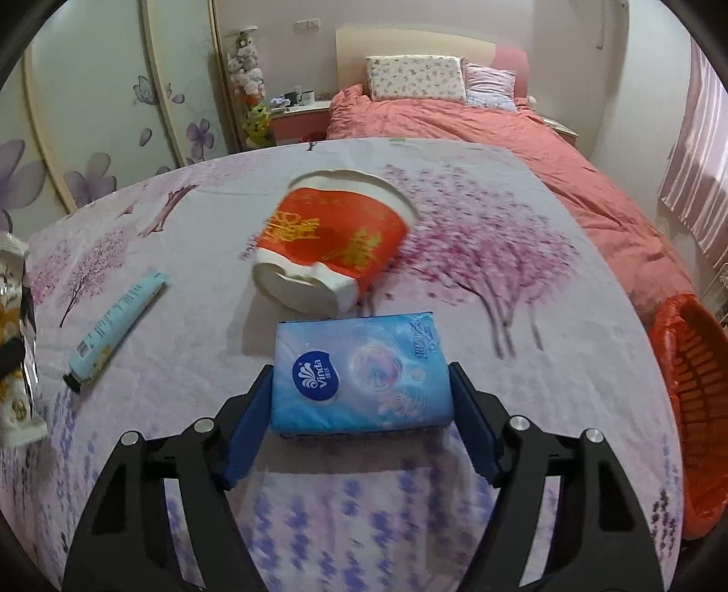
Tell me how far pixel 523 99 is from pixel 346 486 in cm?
244.7

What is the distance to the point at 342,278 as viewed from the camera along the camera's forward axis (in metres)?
0.127

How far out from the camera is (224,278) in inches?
6.84

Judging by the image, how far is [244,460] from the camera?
0.067 meters

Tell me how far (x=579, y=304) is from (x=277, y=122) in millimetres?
1936

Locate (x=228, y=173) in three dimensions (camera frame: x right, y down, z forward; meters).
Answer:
(-0.162, -0.147, 0.285)

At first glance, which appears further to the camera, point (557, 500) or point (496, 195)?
point (496, 195)

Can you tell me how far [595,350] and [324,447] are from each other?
166 mm

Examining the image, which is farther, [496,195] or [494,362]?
[496,195]

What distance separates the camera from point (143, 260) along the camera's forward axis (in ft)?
0.633

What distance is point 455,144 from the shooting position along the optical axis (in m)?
0.320

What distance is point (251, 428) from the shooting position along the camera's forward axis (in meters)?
0.078

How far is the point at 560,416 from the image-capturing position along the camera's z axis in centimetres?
10.8

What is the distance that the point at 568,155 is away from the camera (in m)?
1.030

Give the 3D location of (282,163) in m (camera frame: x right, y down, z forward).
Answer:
(-0.093, -0.152, 0.287)

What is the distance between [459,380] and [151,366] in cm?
16.8

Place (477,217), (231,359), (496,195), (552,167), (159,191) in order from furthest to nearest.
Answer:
(552,167)
(159,191)
(496,195)
(477,217)
(231,359)

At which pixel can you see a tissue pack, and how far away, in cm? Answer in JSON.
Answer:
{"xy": [360, 368], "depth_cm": 10.3}
